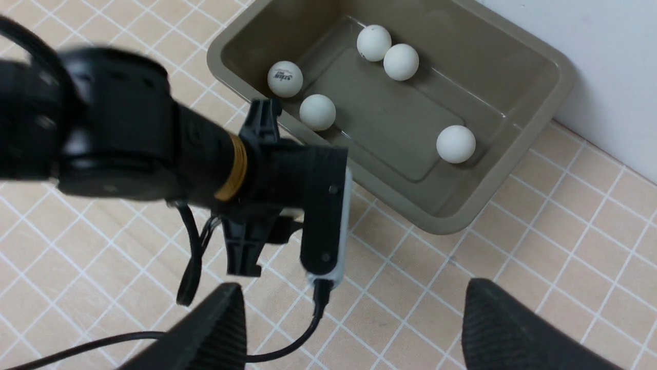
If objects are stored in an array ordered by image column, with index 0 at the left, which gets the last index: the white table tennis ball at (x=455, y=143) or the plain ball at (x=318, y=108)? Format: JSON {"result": "the white table tennis ball"}
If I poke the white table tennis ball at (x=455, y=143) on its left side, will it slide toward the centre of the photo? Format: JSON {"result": "no"}
